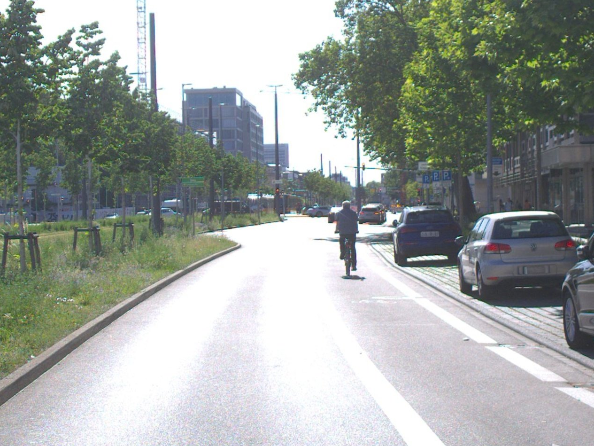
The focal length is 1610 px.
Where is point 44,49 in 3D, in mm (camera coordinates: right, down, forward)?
(-4620, -3160, 29366)

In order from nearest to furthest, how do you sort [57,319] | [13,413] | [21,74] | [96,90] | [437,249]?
1. [13,413]
2. [57,319]
3. [21,74]
4. [96,90]
5. [437,249]

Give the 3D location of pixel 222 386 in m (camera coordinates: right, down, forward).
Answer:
(-0.66, 1.45, 14.38)

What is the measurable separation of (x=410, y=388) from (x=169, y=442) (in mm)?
4126

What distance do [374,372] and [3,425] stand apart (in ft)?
17.5

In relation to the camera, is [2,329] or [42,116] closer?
[2,329]

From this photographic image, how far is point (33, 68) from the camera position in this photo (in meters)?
29.5

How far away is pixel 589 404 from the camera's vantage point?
13515 millimetres

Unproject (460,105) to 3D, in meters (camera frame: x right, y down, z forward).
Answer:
(5.17, -3.66, 51.05)

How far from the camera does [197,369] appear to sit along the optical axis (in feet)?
52.6

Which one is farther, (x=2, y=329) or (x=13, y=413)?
(x=2, y=329)

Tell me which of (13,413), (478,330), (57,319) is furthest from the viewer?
(478,330)

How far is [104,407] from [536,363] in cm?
609

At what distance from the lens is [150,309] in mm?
24685

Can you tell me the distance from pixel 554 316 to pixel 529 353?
541 cm

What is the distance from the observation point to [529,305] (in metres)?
26.0

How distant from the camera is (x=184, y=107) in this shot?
6174cm

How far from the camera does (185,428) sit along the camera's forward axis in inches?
454

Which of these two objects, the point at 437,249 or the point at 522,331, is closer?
the point at 522,331

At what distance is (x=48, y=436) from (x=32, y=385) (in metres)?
2.69

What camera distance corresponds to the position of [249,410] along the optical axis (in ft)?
41.5

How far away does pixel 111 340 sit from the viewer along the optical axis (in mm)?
18838

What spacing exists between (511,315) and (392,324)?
2.39 metres
